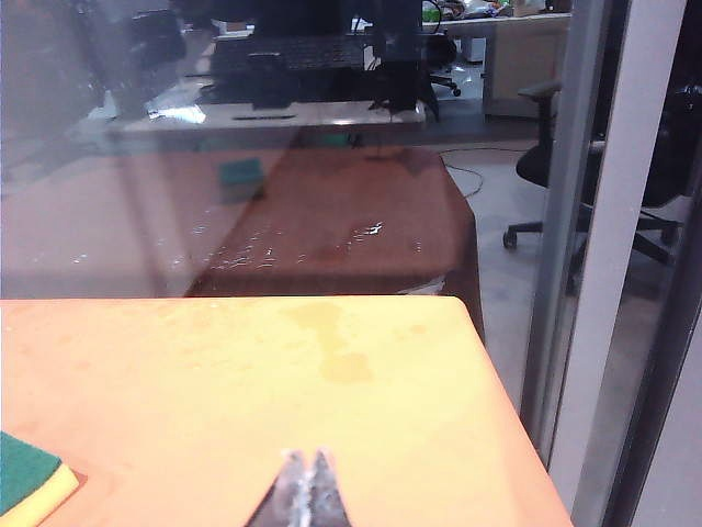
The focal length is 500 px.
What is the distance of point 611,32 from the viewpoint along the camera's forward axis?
1.469 ft

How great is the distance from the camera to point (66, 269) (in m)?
0.619

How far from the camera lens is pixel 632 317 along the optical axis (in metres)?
0.540

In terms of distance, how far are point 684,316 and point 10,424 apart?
1.981 ft

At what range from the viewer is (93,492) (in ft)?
1.051

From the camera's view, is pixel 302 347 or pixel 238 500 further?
pixel 302 347

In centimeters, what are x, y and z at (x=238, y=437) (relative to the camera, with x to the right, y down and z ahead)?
(-8.4, 12.4, 35.5)

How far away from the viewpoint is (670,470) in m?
0.582

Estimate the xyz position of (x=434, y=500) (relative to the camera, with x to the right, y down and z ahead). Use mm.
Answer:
(47, 144, 302)

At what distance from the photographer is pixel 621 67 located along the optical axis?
0.354 metres

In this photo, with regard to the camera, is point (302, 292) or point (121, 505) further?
point (302, 292)

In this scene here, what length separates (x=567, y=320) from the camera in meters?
0.588

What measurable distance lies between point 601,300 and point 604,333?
0.036 m

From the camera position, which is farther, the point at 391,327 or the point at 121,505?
the point at 391,327

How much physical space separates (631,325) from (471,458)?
31.7 centimetres

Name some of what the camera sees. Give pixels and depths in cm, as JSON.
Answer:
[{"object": "sponge", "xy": [31, 474], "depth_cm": 30.1}]

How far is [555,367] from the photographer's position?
62.2cm

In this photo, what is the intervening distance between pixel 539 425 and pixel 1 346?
63.2cm
